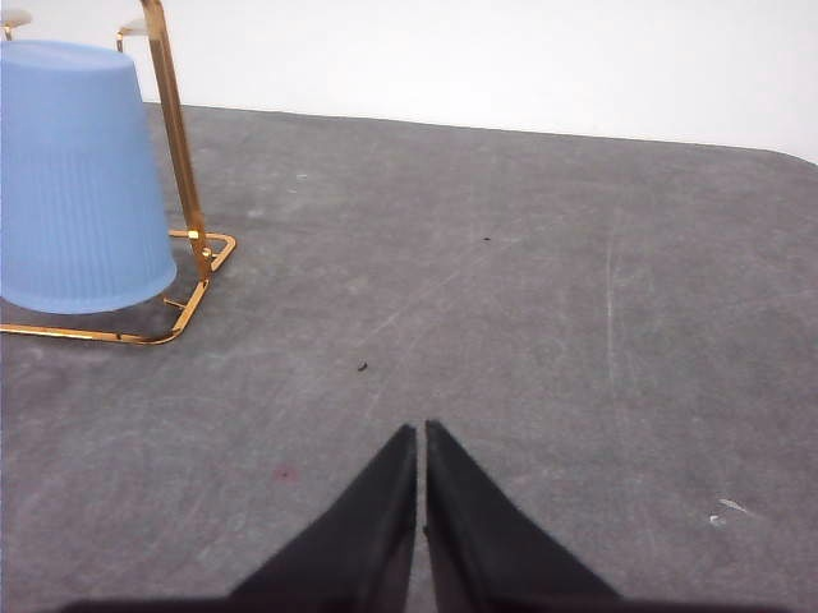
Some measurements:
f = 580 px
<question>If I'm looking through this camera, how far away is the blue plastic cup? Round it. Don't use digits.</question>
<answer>Twenty-six centimetres.</answer>
